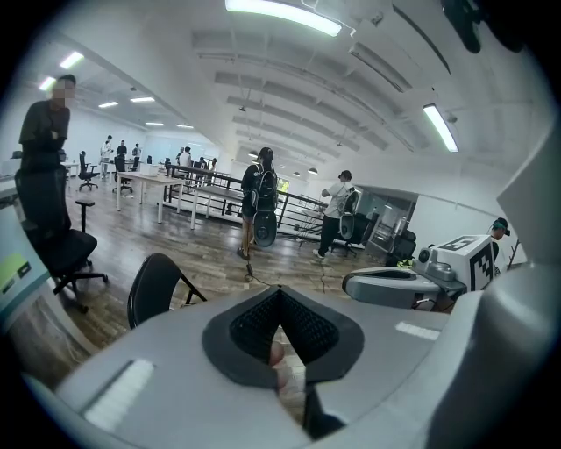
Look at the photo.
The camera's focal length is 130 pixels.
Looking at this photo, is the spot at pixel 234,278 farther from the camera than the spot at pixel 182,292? yes
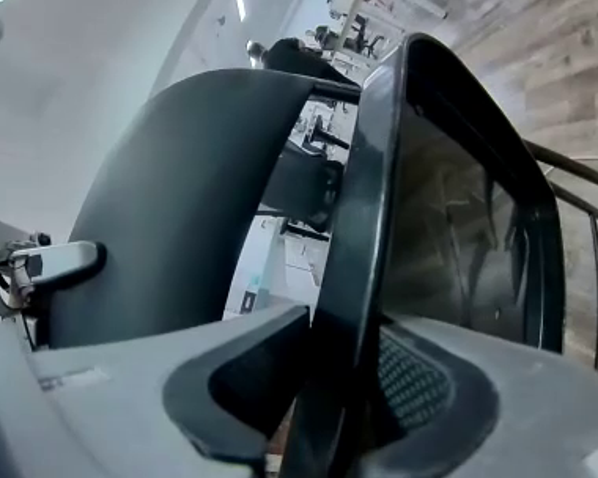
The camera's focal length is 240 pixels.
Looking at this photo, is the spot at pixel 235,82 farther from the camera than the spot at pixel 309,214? no
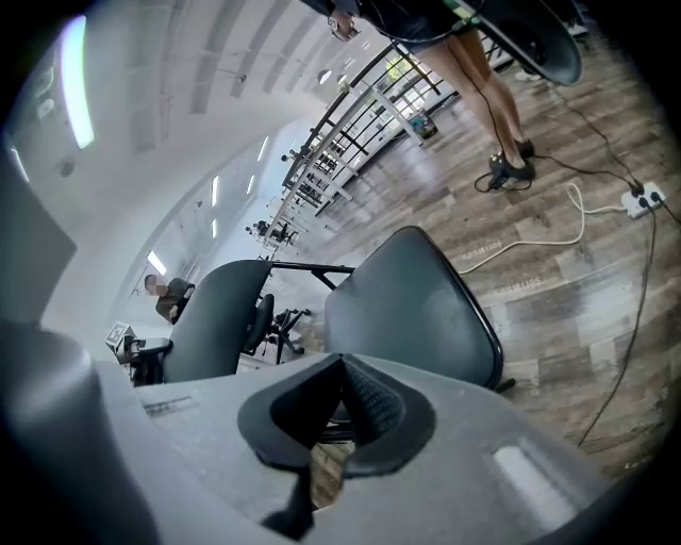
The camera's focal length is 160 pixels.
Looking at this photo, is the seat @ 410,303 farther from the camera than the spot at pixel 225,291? no
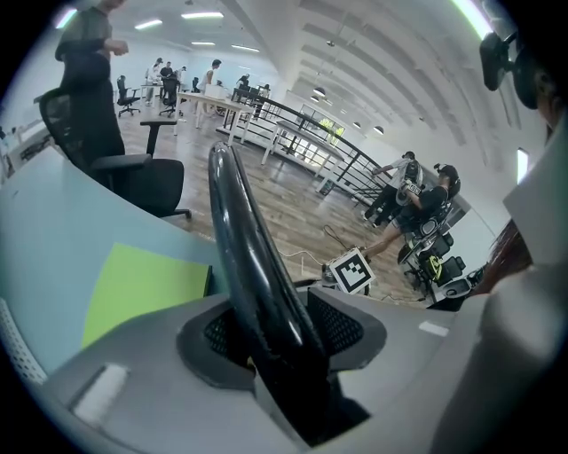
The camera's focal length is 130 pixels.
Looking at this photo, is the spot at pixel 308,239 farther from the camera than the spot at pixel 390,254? no
